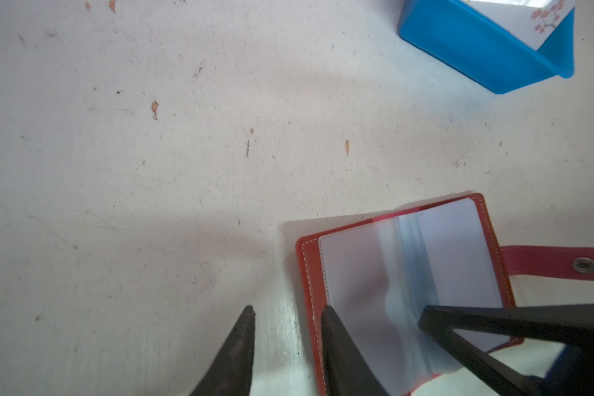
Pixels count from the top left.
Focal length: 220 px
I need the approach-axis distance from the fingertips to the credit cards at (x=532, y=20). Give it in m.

0.14

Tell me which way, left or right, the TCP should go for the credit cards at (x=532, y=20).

right

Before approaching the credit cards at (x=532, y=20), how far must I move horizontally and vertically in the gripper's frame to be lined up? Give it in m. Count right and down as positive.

0.18, -0.12

